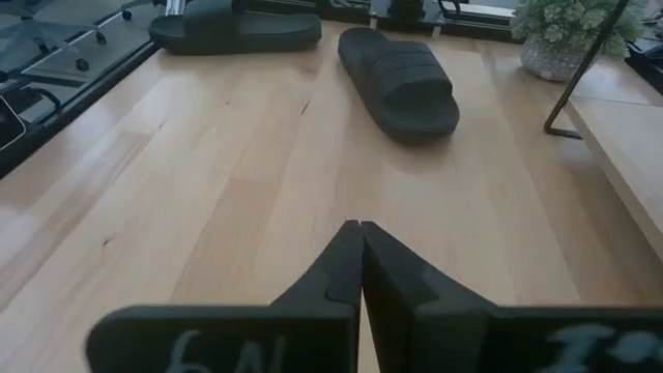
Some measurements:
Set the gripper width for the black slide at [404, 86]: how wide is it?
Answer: 8.8 cm
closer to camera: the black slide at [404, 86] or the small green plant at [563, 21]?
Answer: The black slide
